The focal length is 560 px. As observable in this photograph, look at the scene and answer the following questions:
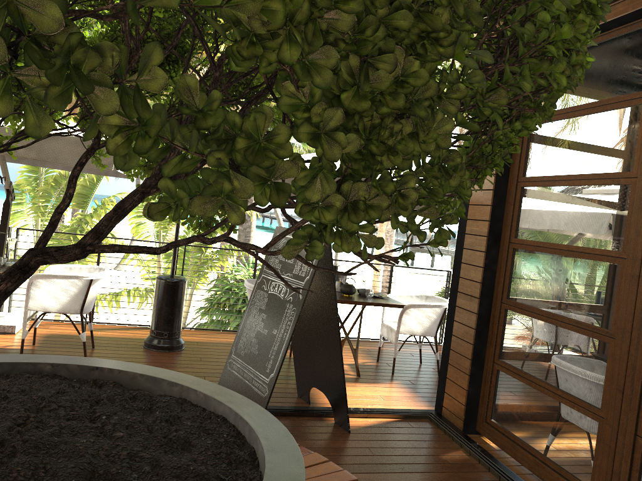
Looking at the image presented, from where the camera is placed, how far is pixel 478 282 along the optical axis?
422 centimetres

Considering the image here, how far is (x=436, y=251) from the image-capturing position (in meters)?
51.5

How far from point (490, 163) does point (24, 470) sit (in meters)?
1.27

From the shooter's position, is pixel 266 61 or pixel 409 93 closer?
pixel 266 61

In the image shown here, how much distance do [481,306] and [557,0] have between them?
3.73m

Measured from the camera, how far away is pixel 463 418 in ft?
13.8

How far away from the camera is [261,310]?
161 inches

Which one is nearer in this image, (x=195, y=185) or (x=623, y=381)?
(x=195, y=185)

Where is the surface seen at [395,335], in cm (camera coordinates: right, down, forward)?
(76, 107, 565)

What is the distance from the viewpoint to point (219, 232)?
1107 centimetres

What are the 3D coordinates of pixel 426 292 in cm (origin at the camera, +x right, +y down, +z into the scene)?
(583, 350, 3087)

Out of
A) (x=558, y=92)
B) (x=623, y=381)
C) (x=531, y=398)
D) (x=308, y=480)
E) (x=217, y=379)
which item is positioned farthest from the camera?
(x=217, y=379)

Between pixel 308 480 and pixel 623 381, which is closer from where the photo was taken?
pixel 308 480

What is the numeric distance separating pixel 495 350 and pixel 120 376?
2.91m

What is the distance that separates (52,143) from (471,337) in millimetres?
3355

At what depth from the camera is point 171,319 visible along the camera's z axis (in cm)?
549

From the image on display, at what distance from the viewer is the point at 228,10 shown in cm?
37

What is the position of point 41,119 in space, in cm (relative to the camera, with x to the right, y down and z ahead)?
(-17, -7, 34)

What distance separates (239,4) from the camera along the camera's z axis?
1.16 ft

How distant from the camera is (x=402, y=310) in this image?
18.4ft

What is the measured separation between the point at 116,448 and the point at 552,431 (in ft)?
9.53

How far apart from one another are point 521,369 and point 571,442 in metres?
0.61

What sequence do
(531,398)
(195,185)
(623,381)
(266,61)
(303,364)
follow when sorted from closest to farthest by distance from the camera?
(266,61)
(195,185)
(623,381)
(531,398)
(303,364)
